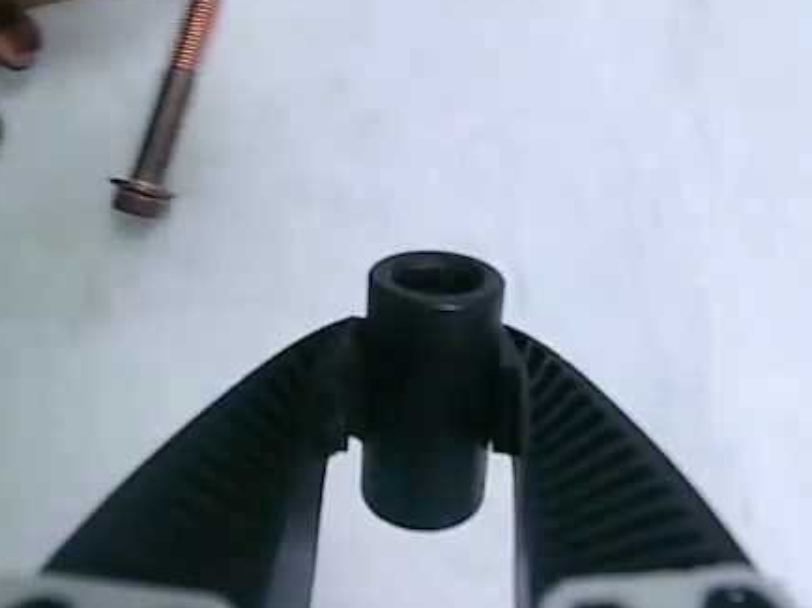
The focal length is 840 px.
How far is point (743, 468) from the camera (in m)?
0.259
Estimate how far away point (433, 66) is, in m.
0.263
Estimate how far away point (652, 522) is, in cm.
9.2
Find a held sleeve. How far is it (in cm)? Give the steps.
Location: (435, 313)
Edge pixels: (437, 251), (437, 530)
Size in the image = 530 - 251 = 279 px
True size ~ 4.5 cm
Depth = focal length * true size / size in the image = 840 * 4.5 / 279 = 13.5 cm
